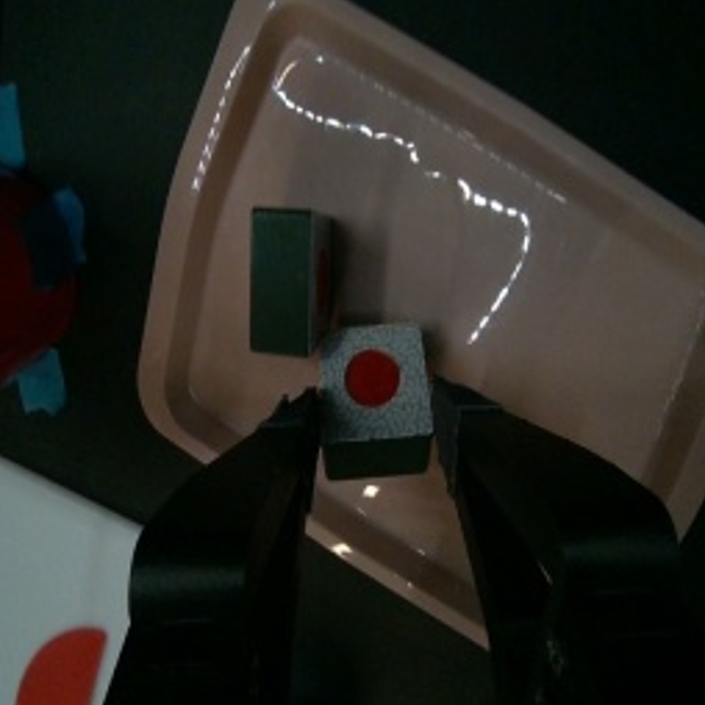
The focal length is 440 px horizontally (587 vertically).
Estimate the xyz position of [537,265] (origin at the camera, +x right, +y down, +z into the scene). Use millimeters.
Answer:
(73, -26, 171)

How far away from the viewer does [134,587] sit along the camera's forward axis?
70 millimetres

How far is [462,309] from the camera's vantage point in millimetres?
178

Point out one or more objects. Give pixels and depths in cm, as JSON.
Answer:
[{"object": "flat pink plastic tray", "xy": [553, 331], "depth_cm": 17.4}]

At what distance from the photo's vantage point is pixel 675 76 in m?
0.157

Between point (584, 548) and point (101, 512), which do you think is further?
point (101, 512)

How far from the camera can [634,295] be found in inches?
6.64

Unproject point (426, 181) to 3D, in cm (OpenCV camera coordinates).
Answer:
(2.9, -5.1, 17.2)

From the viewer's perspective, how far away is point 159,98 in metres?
0.178

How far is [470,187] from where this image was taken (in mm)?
170

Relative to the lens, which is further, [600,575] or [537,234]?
[537,234]

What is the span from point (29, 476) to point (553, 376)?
23.7 cm

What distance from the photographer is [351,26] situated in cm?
15.6

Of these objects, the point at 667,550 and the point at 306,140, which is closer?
the point at 667,550

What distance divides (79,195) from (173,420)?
0.085 m

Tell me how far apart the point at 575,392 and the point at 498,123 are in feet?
0.286

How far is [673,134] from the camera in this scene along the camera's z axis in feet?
0.523

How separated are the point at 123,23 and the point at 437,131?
0.431 ft
